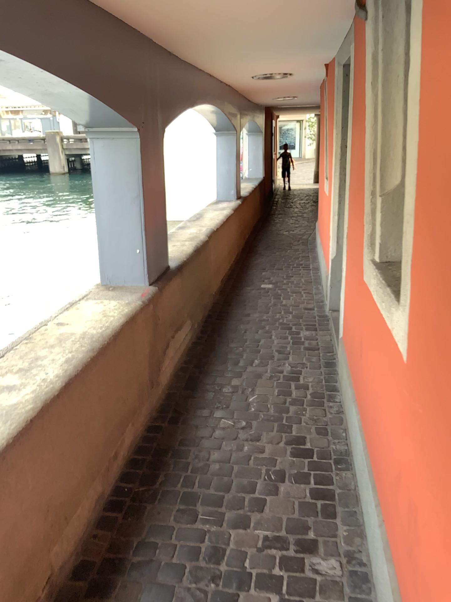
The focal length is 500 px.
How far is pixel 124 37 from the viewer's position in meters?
2.38

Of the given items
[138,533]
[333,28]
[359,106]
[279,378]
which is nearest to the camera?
[138,533]

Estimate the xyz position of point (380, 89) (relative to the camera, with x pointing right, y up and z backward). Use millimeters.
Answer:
(571, 749, -1836)

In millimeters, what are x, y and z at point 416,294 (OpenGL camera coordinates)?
(418, 1, -1096)

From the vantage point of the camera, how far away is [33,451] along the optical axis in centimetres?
159

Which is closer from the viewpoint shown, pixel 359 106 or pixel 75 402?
pixel 75 402

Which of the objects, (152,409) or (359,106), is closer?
(359,106)

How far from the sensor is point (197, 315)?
3.95 meters

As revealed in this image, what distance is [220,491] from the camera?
2174 millimetres

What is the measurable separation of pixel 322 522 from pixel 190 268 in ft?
7.18

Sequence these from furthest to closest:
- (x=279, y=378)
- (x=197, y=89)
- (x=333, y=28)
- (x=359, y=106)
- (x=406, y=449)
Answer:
(x=197, y=89) > (x=279, y=378) > (x=333, y=28) > (x=359, y=106) > (x=406, y=449)

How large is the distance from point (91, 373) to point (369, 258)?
1.21 metres

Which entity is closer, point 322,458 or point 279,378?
point 322,458

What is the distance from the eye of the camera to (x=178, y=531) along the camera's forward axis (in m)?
1.96

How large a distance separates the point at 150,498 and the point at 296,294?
9.45 feet

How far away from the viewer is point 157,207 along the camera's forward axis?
3066mm

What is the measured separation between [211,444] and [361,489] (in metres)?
0.77

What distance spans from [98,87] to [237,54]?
4.97 feet

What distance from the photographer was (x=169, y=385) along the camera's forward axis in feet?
10.2

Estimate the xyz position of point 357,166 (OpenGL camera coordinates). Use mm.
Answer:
(714, 685, -2703)

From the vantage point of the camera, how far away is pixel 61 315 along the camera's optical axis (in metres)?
2.44

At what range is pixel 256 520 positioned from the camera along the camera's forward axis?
2.01 meters

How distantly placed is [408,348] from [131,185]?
2002 mm
